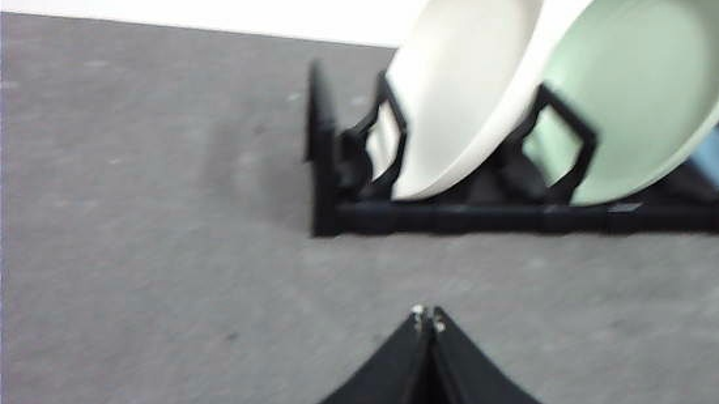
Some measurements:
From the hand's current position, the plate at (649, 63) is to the right.
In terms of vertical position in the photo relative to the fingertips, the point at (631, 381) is further down.
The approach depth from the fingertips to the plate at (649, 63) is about 35.2 cm.
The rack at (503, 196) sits 45.7 cm from the camera.
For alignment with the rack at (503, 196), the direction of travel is right.
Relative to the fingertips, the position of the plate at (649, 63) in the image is higher.
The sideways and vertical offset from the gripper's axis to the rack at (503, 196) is 5.9 cm right and 8.0 cm down.
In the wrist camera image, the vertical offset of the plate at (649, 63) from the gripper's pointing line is 1.5 cm up.
